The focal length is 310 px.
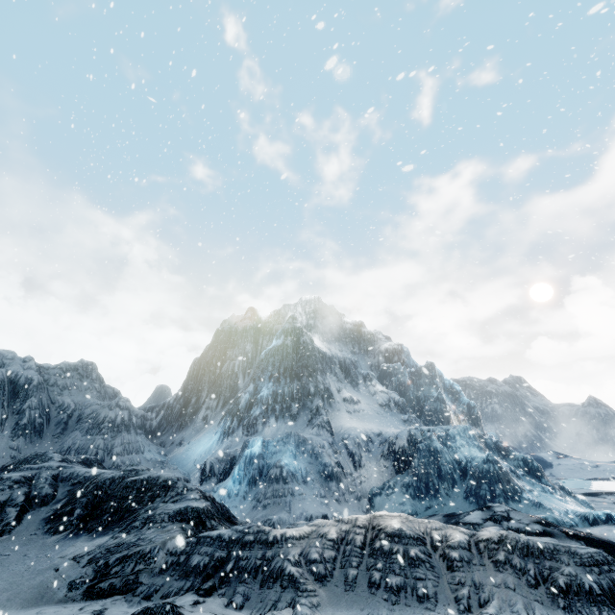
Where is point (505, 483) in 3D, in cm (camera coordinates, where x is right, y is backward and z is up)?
(1112, -1723, -988)

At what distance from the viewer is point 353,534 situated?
912 cm

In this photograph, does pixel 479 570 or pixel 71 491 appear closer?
pixel 479 570

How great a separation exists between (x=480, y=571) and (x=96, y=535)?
11.2 m

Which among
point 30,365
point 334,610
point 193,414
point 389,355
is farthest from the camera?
point 389,355

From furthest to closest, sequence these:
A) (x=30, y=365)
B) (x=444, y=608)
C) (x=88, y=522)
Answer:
1. (x=30, y=365)
2. (x=88, y=522)
3. (x=444, y=608)

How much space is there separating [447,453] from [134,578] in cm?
1910

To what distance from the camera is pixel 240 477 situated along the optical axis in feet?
62.8

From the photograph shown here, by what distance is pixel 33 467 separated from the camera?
560 inches

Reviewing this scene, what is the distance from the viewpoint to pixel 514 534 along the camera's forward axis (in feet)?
25.1

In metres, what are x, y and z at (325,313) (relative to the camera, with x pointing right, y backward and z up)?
(3.02, -52.31, -1.06)

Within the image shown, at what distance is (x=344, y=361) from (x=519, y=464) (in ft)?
74.3

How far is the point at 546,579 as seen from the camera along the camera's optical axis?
6.42m

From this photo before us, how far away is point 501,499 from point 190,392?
3661 cm

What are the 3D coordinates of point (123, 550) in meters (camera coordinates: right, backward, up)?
(-5.21, -8.70, -6.87)

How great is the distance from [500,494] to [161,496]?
17.1 m

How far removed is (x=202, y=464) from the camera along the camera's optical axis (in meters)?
27.8

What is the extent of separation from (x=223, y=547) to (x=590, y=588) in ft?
27.5

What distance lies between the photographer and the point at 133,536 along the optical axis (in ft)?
30.7

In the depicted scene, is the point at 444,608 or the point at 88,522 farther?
the point at 88,522

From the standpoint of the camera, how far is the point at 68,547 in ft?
30.6

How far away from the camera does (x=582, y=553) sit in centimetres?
661

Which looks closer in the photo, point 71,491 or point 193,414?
point 71,491
